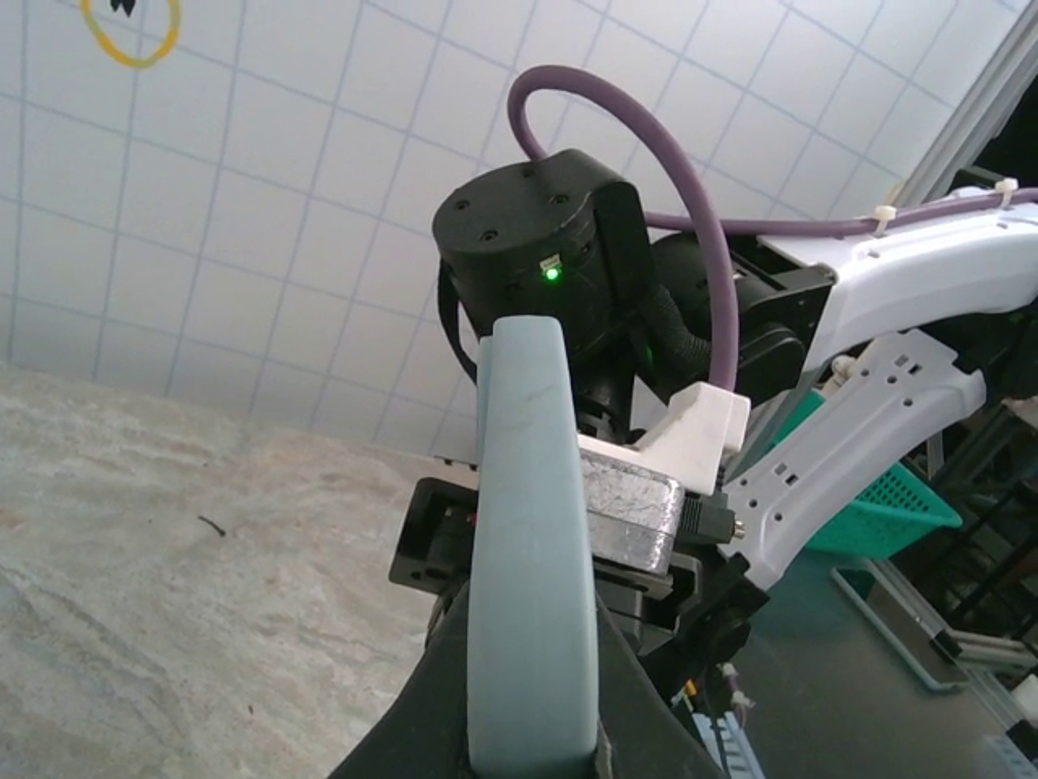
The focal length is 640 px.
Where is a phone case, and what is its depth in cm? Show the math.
Pixel: (526, 552)
Edges: (474, 546), (591, 546)
Size in pixels = 591 - 474 = 117 px
Physical size ≈ 1.3 cm
Distance from the camera = focal length * physical size / size in pixels = 640 * 1.3 / 117 = 7.1 cm
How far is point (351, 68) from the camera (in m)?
0.53
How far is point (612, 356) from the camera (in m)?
0.26
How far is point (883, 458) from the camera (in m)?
0.41
